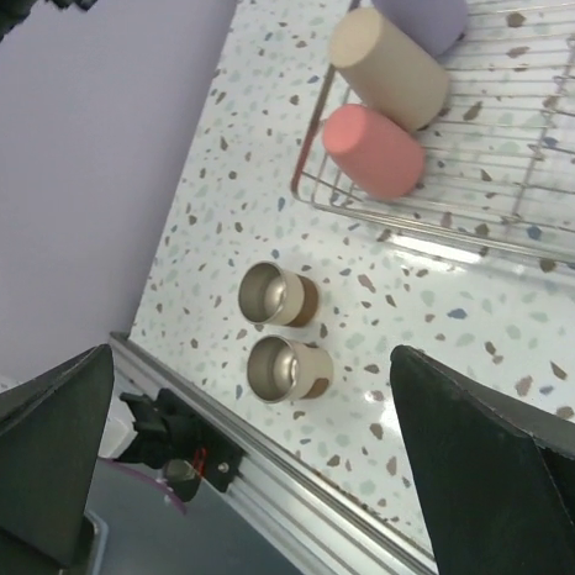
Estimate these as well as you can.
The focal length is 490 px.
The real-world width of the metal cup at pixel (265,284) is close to 98 mm.
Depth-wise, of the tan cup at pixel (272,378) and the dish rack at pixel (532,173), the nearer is the dish rack.
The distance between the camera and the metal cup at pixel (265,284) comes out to 632 mm.
